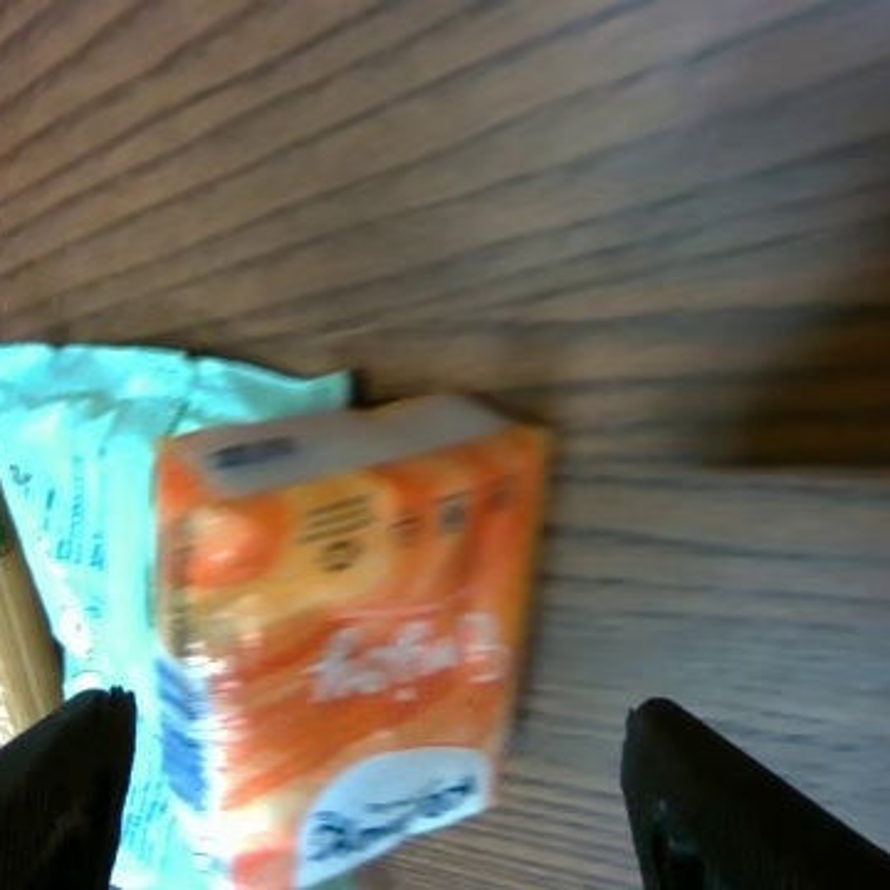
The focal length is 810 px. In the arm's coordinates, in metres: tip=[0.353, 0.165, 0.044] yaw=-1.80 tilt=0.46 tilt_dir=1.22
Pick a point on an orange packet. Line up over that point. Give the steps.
Orange packet: at (349, 517)
Spot straight below the gripper: (454, 629)
Gap right in the picture ~ -0.011 m
Gap up in the picture ~ 0.021 m
Picture right, in the arm's axes = (cos(yaw), sin(yaw)) = (cos(-1.80), sin(-1.80)) = (-0.227, -0.974)
Picture up, in the arm's axes = (-sin(yaw), cos(yaw)) = (0.974, -0.227)
Move = gap right * picture right + gap up * picture up = -0.011 * (-0.227, -0.974) + 0.021 * (0.974, -0.227) = (0.023, 0.006) m
Target = tip + move = (0.353, 0.165) + (0.023, 0.006) = (0.376, 0.171) m
Distance to move = sqrt(0.023**2 + 0.006**2) = 0.024 m
Already lined up (within 0.02 m)? 0.024 >= 0.02, so no
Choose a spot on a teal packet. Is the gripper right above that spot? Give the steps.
Teal packet: at (80, 404)
Spot straight below the gripper: (454, 629)
Gap right in the picture ~ -0.079 m
Gap up in the picture ~ 0.019 m
Picture right, in the arm's axes = (cos(yaw), sin(yaw)) = (cos(-1.80), sin(-1.80)) = (-0.227, -0.974)
Picture up, in the arm's axes = (-sin(yaw), cos(yaw)) = (0.974, -0.227)
Move = gap right * picture right + gap up * picture up = -0.079 * (-0.227, -0.974) + 0.019 * (0.974, -0.227) = (0.036, 0.073) m
Target = tip + move = (0.353, 0.165) + (0.036, 0.073) = (0.389, 0.238) m
Distance to move = sqrt(0.036**2 + 0.073**2) = 0.081 m
Lined up (within 0.02 m)? 0.081 >= 0.02, so no
